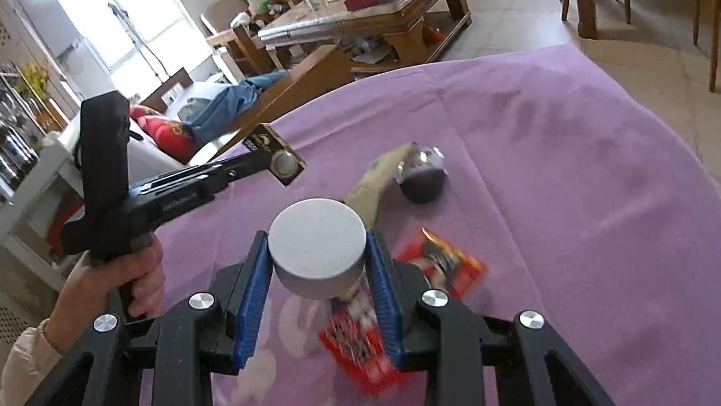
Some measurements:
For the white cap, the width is 32 mm.
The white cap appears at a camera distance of 107 mm.
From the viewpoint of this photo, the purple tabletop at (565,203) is 166 mm away.
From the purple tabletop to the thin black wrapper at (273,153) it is 218 mm.
